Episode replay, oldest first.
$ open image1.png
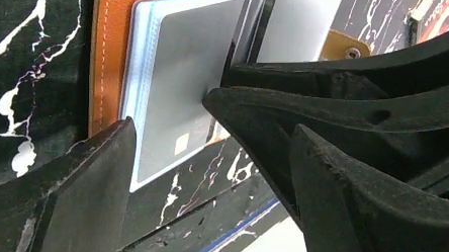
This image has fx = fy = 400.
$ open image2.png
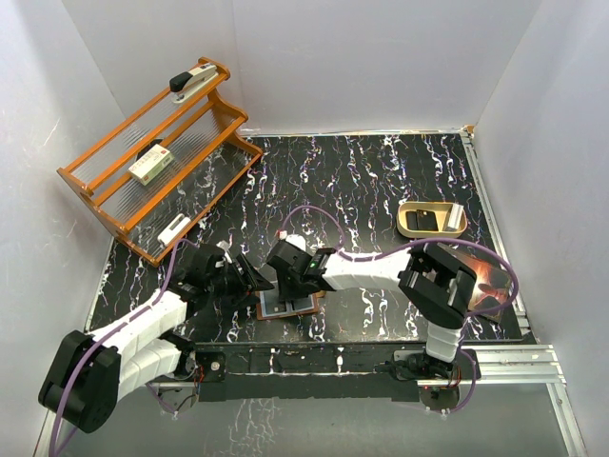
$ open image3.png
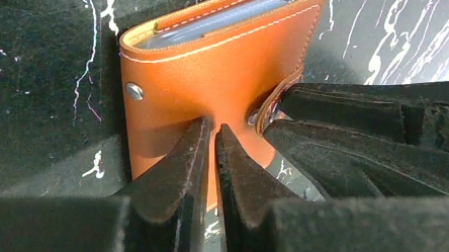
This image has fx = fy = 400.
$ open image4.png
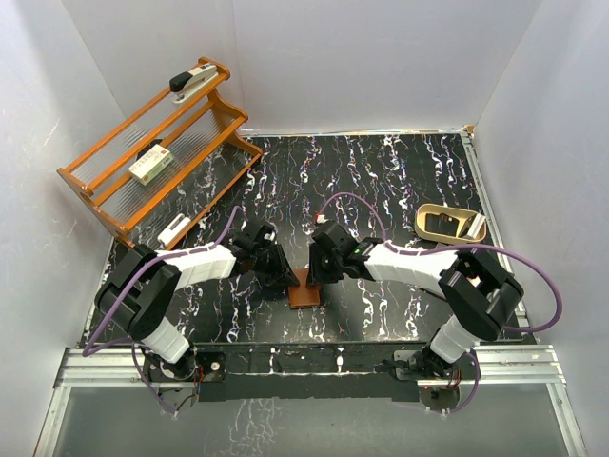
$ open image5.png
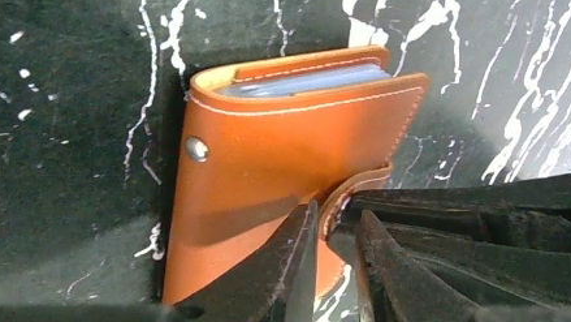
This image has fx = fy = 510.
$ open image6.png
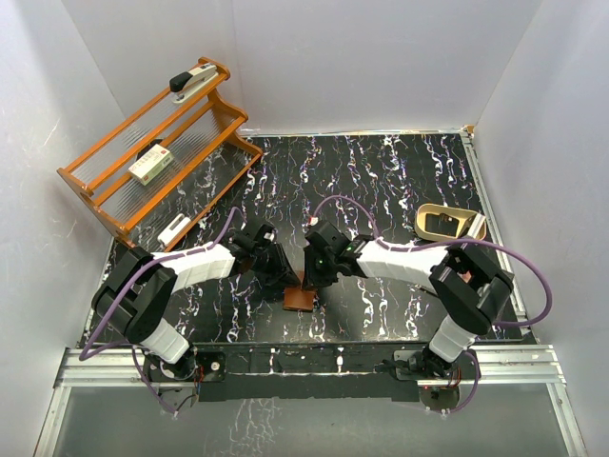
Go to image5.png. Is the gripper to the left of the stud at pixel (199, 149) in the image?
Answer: No
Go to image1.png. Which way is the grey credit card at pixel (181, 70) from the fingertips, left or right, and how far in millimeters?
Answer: The lateral shift required before the jaws line up with the grey credit card at pixel (181, 70) is 13 millimeters to the left.
